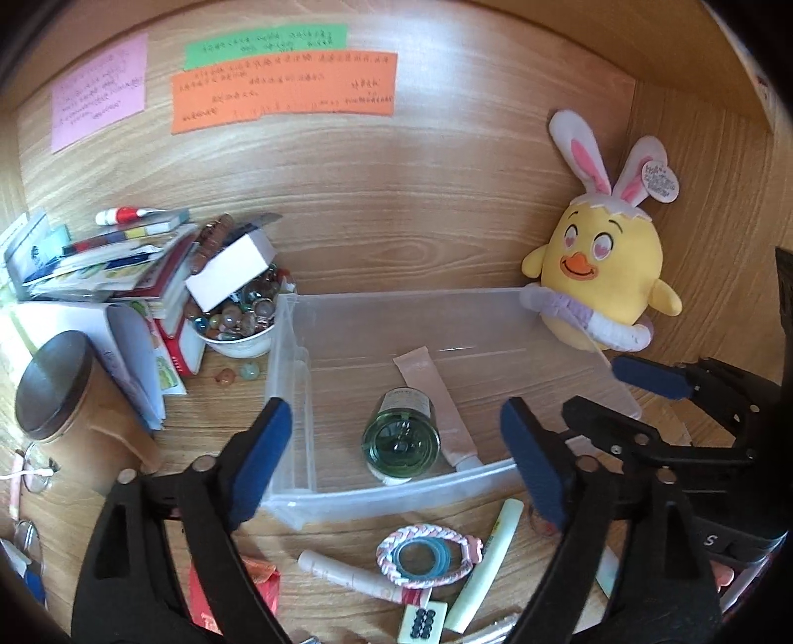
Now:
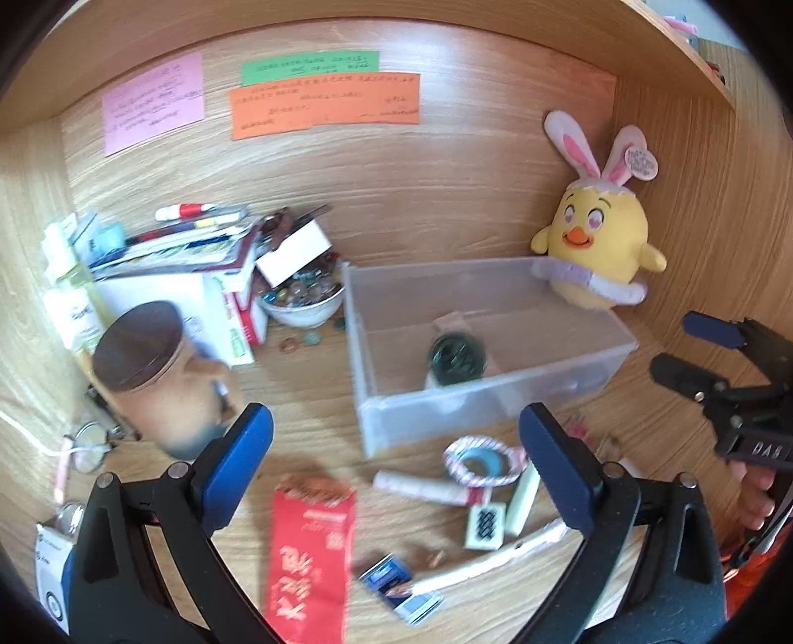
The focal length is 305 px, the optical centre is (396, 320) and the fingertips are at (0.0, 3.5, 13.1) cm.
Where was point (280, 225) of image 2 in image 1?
[209, 240]
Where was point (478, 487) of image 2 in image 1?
[415, 589]
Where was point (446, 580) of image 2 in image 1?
out of view
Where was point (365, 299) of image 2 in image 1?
[309, 333]
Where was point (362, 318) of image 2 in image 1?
[305, 354]
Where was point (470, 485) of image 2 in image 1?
[406, 586]
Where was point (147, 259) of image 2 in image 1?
[71, 278]
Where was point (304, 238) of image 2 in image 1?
[236, 258]
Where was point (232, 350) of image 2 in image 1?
[161, 382]
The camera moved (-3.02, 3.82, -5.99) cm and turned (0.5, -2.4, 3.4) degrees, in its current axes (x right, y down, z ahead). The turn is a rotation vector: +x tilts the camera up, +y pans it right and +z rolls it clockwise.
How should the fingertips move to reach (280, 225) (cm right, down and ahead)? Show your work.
In image 1: (209, 240)
Lens distortion: too large to triangulate
Estimated depth ~ 26.7 cm
Right of the camera ~ -11.0 cm
Down from the camera ~ -9.1 cm
Offset = (right, down, depth) - fingertips = (-11.0, -9.1, 26.7) - (0.0, 3.5, 13.1) = (-11.0, -12.6, 13.6) cm
If I closed now, would that point be between the fingertips? no
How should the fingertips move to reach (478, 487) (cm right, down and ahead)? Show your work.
In image 1: (415, 589)
Lens distortion: too large to triangulate
Estimated depth ~ 17.8 cm
Right of the camera ~ 5.5 cm
Down from the camera ~ 11.2 cm
Offset = (right, down, depth) - fingertips = (5.5, 11.2, 17.8) - (0.0, 3.5, 13.1) = (5.5, 7.7, 4.7) cm
If I closed now, would that point be between the fingertips? no
